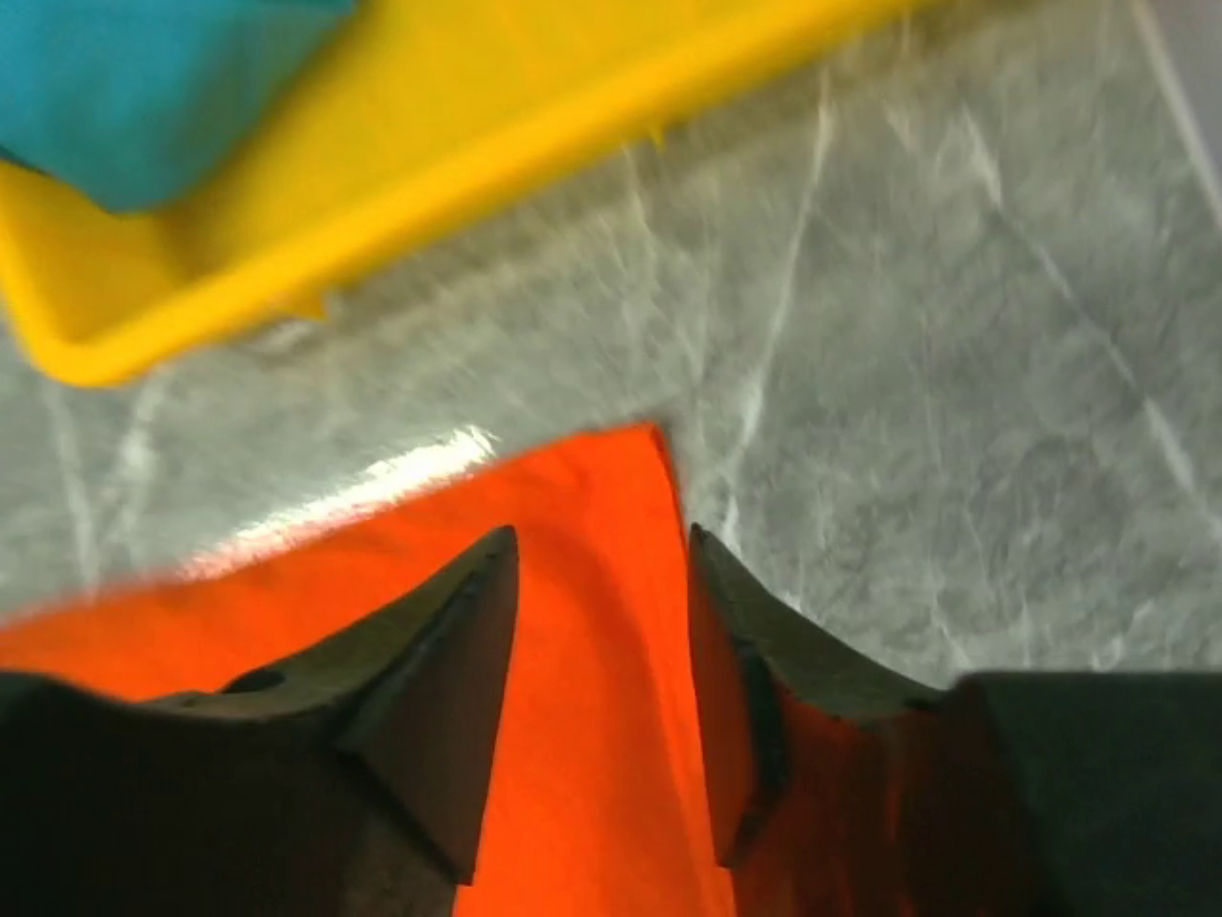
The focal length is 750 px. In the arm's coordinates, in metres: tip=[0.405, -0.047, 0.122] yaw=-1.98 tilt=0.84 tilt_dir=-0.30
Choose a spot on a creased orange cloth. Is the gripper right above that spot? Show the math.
Creased orange cloth: at (596, 820)
Going straight down, the gripper lands at: (649, 495)
Offset right in the image ≈ -0.018 m
Offset up in the image ≈ -0.115 m
Image right, in the arm's axes = (cos(yaw), sin(yaw)) = (cos(-1.98), sin(-1.98)) = (-0.398, -0.917)
Image up, in the arm's axes = (-sin(yaw), cos(yaw)) = (0.917, -0.398)
Move = offset right * image right + offset up * image up = -0.018 * (-0.398, -0.917) + (-0.115) * (0.917, -0.398) = (-0.098, 0.062) m
Goal = tip + move = (0.405, -0.047) + (-0.098, 0.062) = (0.307, 0.015) m
Distance to move = sqrt((-0.098)^2 + 0.062^2) = 0.116 m
Lined up (within 0.02 m)? 0.116 >= 0.02, so no
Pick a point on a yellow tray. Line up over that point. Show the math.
Yellow tray: at (443, 106)
Going straight down, the gripper lands at: (649, 495)
Offset right in the image ≈ -0.069 m
Offset up in the image ≈ 0.130 m
Image right, in the arm's axes = (cos(yaw), sin(yaw)) = (cos(-1.98), sin(-1.98)) = (-0.398, -0.917)
Image up, in the arm's axes = (-sin(yaw), cos(yaw)) = (0.917, -0.398)
Move = offset right * image right + offset up * image up = -0.069 * (-0.398, -0.917) + 0.130 * (0.917, -0.398) = (0.147, 0.012) m
Goal = tip + move = (0.405, -0.047) + (0.147, 0.012) = (0.552, -0.035) m
Distance to move = sqrt(0.147^2 + 0.012^2) = 0.147 m
Lined up already (within 0.02 m)? 0.147 >= 0.02, so no
